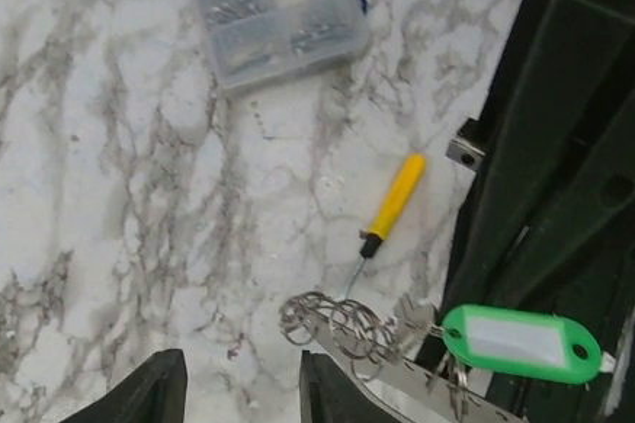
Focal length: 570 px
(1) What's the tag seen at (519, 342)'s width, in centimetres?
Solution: Roughly 1.9 cm
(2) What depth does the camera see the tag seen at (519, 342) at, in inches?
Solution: Roughly 6.7 in
